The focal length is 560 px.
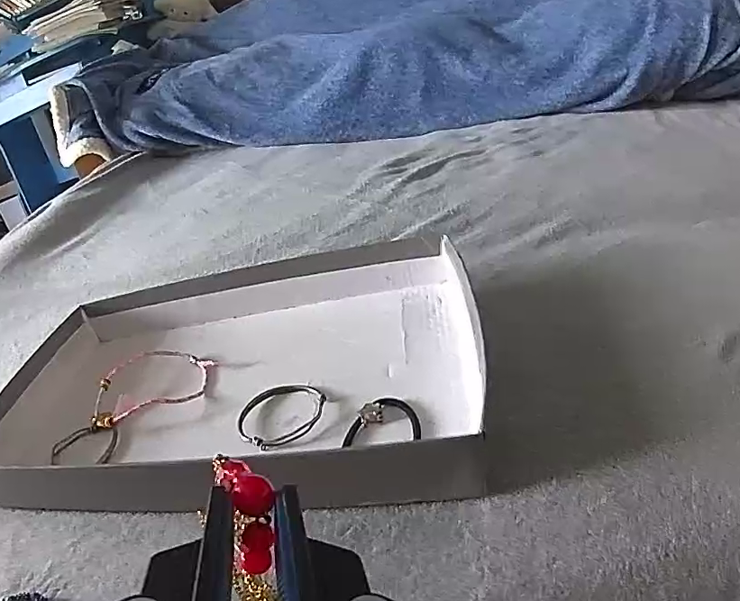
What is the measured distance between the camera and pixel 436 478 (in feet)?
0.706

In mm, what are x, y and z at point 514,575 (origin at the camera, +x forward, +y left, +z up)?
(186, -59, -99)

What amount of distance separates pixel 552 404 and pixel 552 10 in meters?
0.804

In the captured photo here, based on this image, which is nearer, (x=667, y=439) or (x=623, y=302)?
(x=667, y=439)

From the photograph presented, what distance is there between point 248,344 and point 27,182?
5.949ft

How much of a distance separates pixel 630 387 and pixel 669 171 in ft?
1.184

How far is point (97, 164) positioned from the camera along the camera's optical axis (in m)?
1.021

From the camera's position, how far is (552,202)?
0.488m

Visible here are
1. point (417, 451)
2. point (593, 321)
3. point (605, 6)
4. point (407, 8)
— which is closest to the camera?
point (417, 451)

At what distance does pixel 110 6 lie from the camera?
114.6cm

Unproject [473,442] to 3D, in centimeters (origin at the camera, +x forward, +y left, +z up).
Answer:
(20.5, -4.1, -5.3)

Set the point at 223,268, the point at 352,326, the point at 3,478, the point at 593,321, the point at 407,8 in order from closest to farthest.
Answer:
the point at 3,478
the point at 593,321
the point at 352,326
the point at 223,268
the point at 407,8

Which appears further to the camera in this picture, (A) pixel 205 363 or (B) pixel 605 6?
(B) pixel 605 6

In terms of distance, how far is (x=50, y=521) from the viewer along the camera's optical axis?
0.244 meters

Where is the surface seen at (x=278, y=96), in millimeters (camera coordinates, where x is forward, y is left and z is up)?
(945, 148, 369)

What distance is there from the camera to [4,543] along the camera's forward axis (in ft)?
0.757

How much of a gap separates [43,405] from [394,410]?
0.806ft

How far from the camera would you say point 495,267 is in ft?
1.325

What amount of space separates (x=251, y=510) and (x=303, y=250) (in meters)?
0.397

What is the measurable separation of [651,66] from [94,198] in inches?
35.50

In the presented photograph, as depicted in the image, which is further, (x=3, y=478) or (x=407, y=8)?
(x=407, y=8)

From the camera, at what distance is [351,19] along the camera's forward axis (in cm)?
102.5

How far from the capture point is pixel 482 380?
0.233 meters
